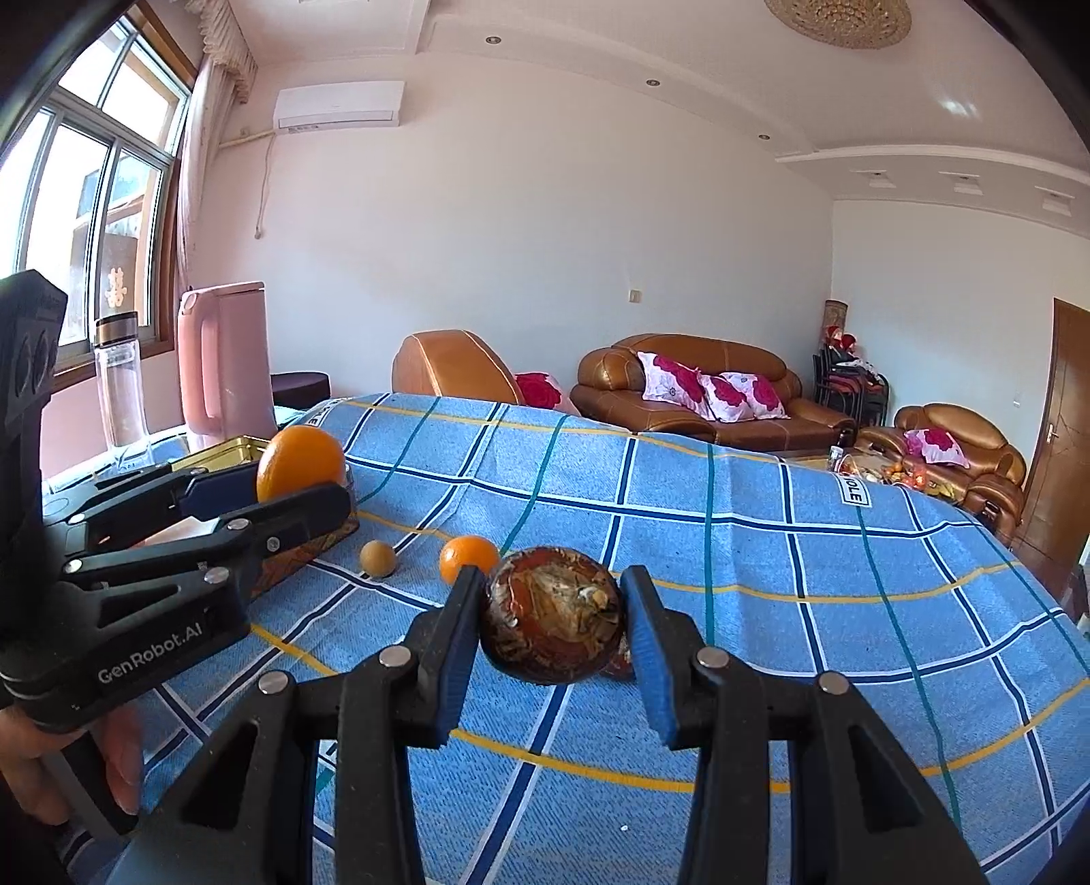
### Is the dark brown-red fruit at <550, 610> or the partly hidden orange fruit at <300, 459> the nearer one?
The dark brown-red fruit

### For a two-finger grasp, how wide is the dark brown-red fruit at <550, 610>?
3.7 cm

### Estimate how far the blue checked cloth at <558, 785> lies from the dark brown-red fruit at <550, 610> in the physical scene.
10.8 cm

